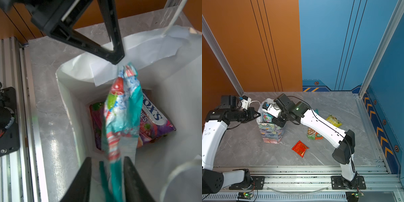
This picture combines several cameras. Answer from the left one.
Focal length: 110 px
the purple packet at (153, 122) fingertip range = 188 mm
